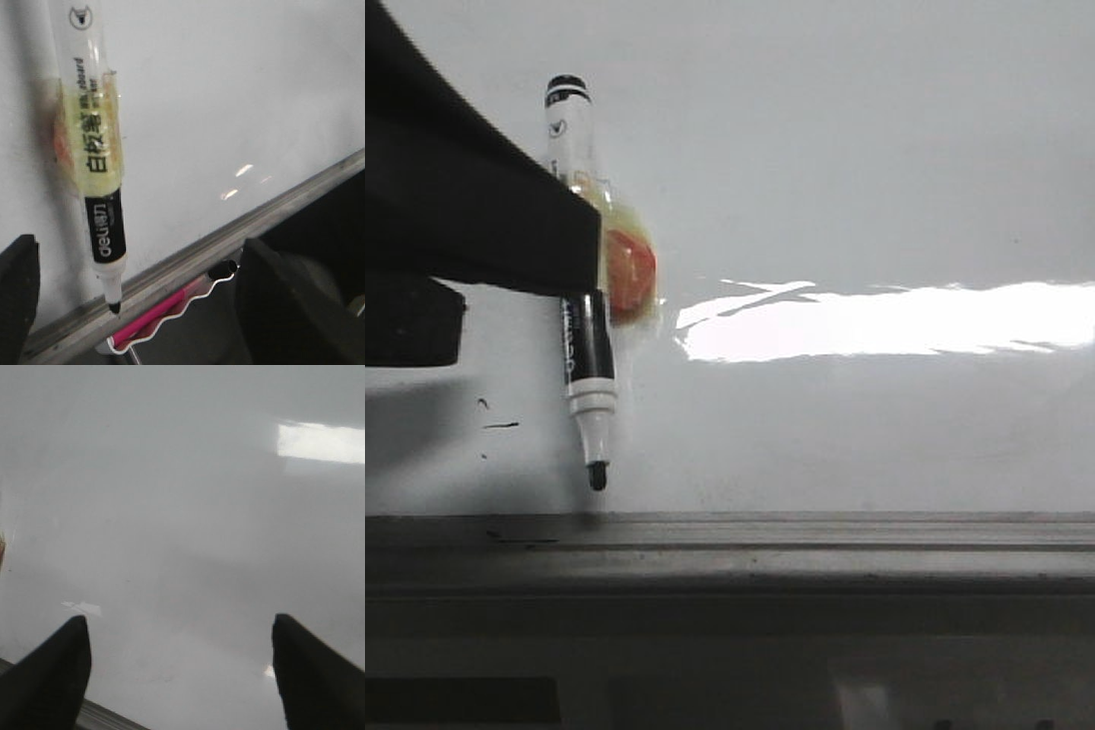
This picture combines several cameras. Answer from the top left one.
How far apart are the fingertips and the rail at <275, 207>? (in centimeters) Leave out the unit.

18.9

